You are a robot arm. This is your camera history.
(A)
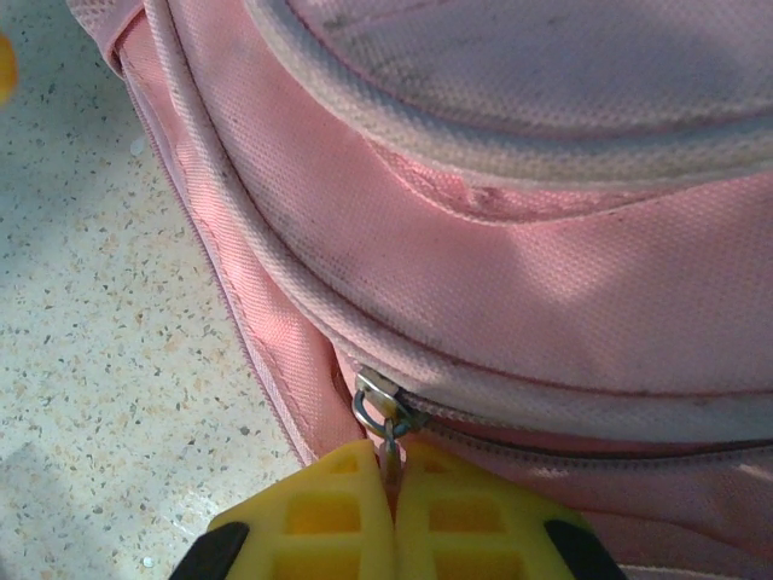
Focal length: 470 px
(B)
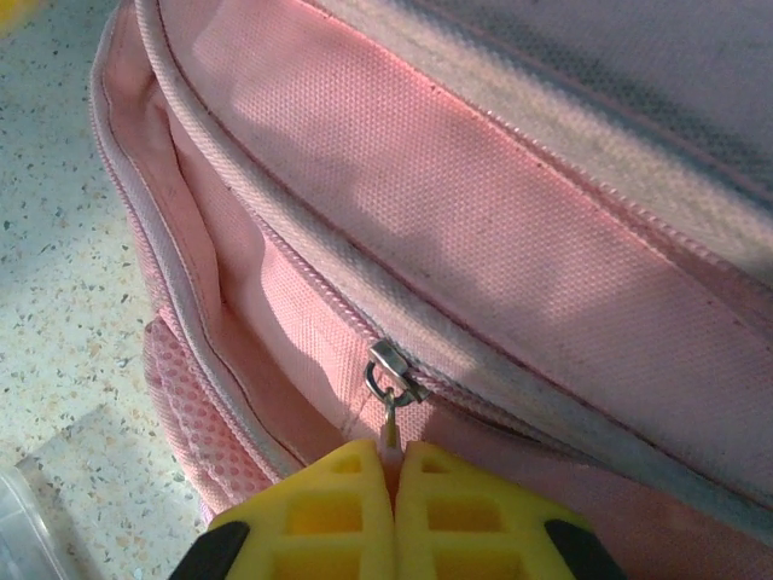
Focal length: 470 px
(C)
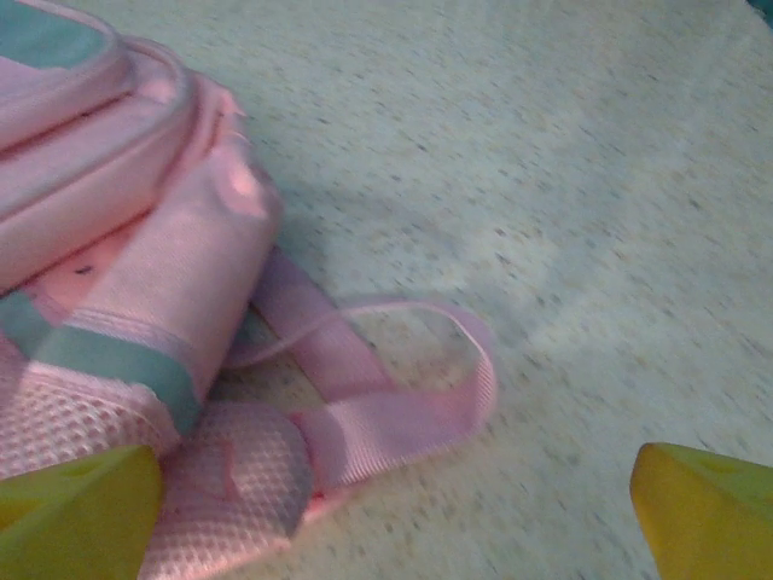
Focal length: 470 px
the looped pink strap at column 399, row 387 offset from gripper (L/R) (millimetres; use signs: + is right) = 2
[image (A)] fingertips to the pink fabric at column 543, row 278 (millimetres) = 47
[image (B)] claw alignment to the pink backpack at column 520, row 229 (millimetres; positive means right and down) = (18, -50)
